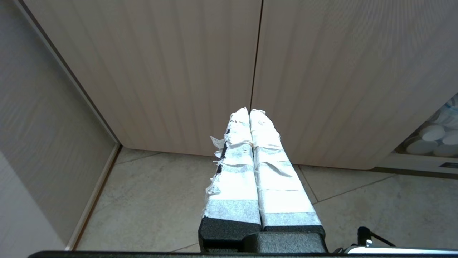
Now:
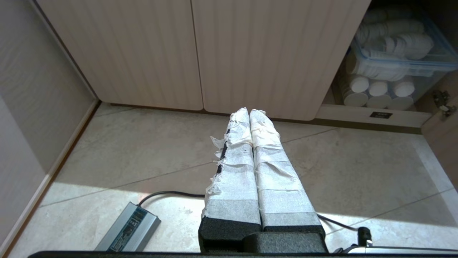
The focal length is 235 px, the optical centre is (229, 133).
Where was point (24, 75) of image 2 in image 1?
[42, 139]
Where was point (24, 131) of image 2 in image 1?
[42, 205]
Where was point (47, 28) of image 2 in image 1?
[67, 76]
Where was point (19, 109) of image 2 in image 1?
[37, 180]
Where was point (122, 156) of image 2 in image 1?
[153, 216]
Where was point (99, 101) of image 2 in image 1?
[120, 146]
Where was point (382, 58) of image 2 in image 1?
out of view
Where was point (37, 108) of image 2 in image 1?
[56, 173]
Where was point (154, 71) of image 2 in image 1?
[193, 122]
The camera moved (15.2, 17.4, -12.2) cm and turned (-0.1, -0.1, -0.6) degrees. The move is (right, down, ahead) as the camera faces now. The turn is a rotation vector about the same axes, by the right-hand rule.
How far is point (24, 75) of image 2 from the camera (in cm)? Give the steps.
In image 1: (42, 139)
Lens distortion: small
Without the rotation = (42, 139) rotated by (0.1, 0.1, 0.6) degrees = (43, 137)
Shift in y = 137 − 75 = 62 px
Pixels from centre = 137 − 133 = 4 px
Depth = (focal length × move down − pixels from centre × move ahead) ÷ shift = (235 × 17.4 − 4 × (-12.2)) ÷ 62 = (4089 − (-48.8)) ÷ 62 = 4137.8 ÷ 62 = 66.7 cm
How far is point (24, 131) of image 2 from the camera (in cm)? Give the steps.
In image 1: (42, 205)
Lens distortion: small
Without the rotation = (42, 205) rotated by (0.1, 0.1, 0.6) degrees = (42, 202)
Shift in y = 202 − 131 = 71 px
Pixels from centre = 202 − 133 = 69 px
Depth = (focal length × move down − pixels from centre × move ahead) ÷ shift = (235 × 17.4 − 69 × (-12.2)) ÷ 71 = (4089 − (-841.8)) ÷ 71 = 4930.8 ÷ 71 = 69.4 cm
